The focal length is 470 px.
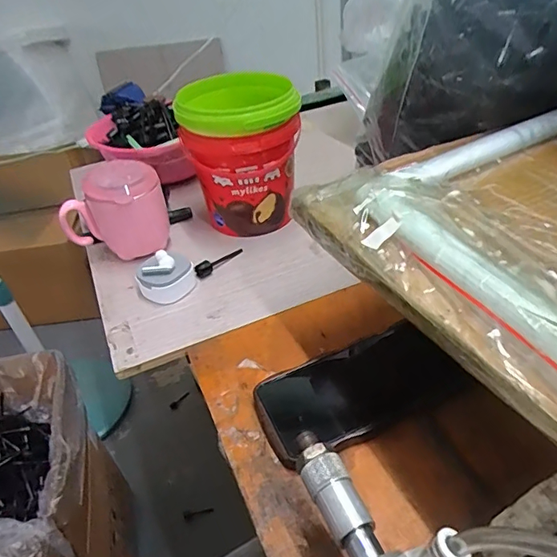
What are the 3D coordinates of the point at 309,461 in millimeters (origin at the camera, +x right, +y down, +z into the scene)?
(17, 99, 254)

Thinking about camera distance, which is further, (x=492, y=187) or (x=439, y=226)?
(x=492, y=187)

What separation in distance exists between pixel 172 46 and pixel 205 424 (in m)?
1.256

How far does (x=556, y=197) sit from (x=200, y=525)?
1017 millimetres

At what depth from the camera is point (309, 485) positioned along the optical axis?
0.247m

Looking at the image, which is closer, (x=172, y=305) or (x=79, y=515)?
(x=172, y=305)

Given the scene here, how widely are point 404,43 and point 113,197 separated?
1.042 feet

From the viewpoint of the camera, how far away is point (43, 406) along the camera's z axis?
0.845 metres

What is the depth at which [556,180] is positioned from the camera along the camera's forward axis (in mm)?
334

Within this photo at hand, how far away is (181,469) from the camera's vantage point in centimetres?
114.2

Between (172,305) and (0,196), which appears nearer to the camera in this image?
(172,305)

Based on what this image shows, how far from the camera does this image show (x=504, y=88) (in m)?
0.397

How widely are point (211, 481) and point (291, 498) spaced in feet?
2.854

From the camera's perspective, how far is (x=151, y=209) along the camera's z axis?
55.8cm

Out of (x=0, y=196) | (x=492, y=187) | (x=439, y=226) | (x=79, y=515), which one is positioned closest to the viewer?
(x=439, y=226)

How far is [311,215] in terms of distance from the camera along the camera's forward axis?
34.6 centimetres

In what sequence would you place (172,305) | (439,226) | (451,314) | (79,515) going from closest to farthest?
(451,314), (439,226), (172,305), (79,515)

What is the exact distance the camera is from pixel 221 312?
47.1cm

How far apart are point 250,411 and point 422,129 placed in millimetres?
297

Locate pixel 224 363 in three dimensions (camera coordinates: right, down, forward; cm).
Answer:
(-4.7, 7.4, 41.1)

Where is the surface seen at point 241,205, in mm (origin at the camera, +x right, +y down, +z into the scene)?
(-43, -84, 547)

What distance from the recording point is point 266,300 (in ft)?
1.575
